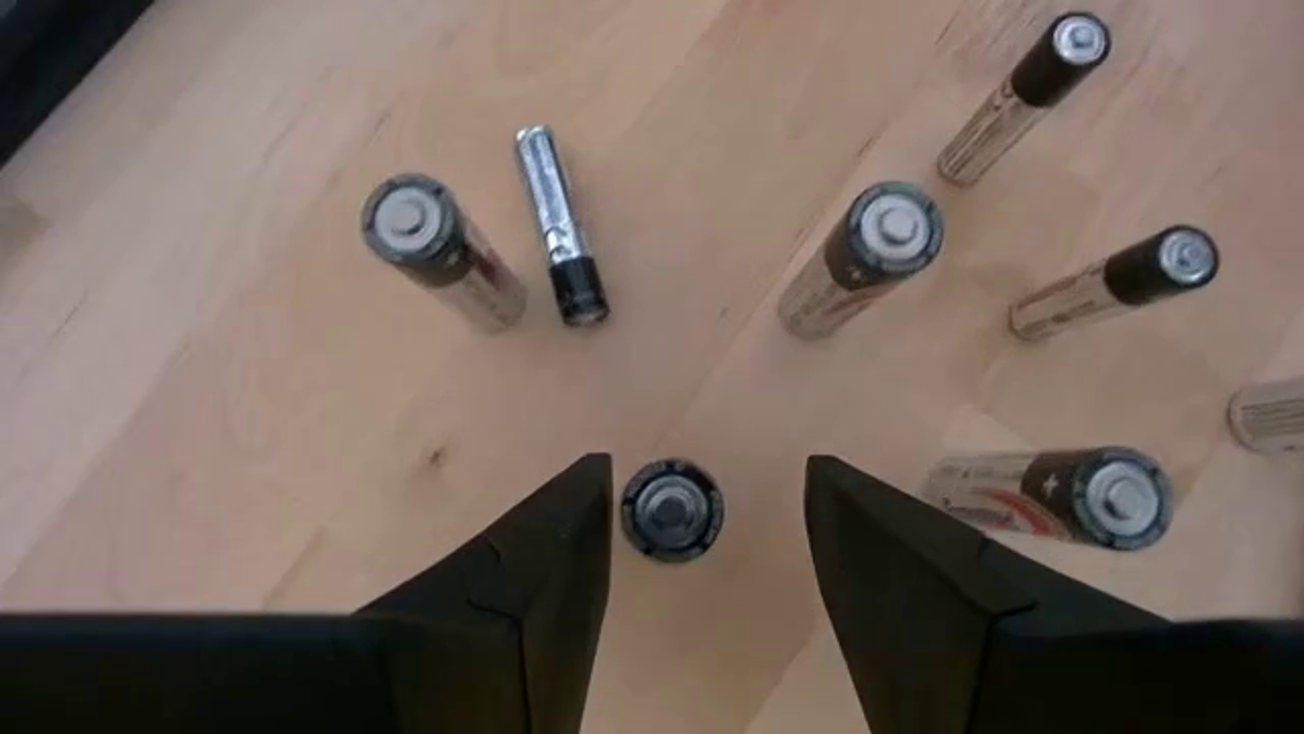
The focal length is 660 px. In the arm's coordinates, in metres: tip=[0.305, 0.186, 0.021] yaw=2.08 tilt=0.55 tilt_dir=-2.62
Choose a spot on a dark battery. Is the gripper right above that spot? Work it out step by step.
Dark battery: pixel (1166, 266)
Spot straight below the gripper: (718, 488)
Offset right in the picture ≈ 0.066 m
Offset up in the picture ≈ 0.032 m
Picture right, in the arm's axes = (cos(yaw), sin(yaw)) = (cos(2.08), sin(2.08)) = (-0.487, 0.873)
Picture up, in the arm's axes = (-sin(yaw), cos(yaw)) = (-0.873, -0.487)
Move = offset right × picture right + offset up × picture up = 0.066 × (-0.487, 0.873) + 0.032 × (-0.873, -0.487) = (-0.060, 0.042) m
Target = tip + move = (0.305, 0.186) + (-0.060, 0.042) = (0.245, 0.228) m
Distance to move = √((-0.060)² + 0.042²) = 0.073 m
Lined up (within 0.02 m)? 0.073 ≥ 0.02, so no
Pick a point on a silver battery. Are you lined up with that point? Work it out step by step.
Silver battery: pixel (1266, 410)
Spot straight below the gripper: (718, 488)
Offset right in the picture ≈ 0.109 m
Offset up in the picture ≈ 0.016 m
Picture right, in the arm's axes = (cos(yaw), sin(yaw)) = (cos(2.08), sin(2.08)) = (-0.487, 0.873)
Picture up, in the arm's axes = (-sin(yaw), cos(yaw)) = (-0.873, -0.487)
Move = offset right × picture right + offset up × picture up = 0.109 × (-0.487, 0.873) + 0.016 × (-0.873, -0.487) = (-0.067, 0.087) m
Target = tip + move = (0.305, 0.186) + (-0.067, 0.087) = (0.238, 0.273) m
Distance to move = √((-0.067)² + 0.087²) = 0.110 m
Lined up (within 0.02 m)? 0.110 ≥ 0.02, so no
